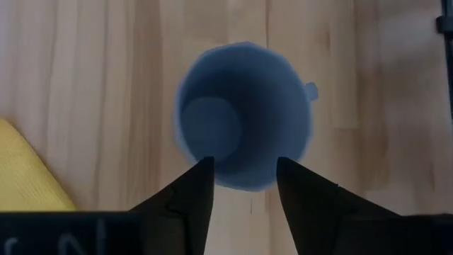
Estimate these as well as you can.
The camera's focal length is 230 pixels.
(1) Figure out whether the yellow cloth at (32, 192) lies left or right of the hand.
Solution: Left.
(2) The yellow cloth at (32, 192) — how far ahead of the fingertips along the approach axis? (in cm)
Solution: 4.0 centimeters.
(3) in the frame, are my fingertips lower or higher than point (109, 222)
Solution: Higher.
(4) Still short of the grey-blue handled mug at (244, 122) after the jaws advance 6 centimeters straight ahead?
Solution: Yes.
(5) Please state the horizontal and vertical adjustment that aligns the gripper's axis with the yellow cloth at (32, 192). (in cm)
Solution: 15.0 centimeters left / 4.2 centimeters down.
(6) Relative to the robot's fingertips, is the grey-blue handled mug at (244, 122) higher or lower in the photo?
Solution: Higher.
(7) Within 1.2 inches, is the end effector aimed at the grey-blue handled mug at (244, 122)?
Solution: Yes.
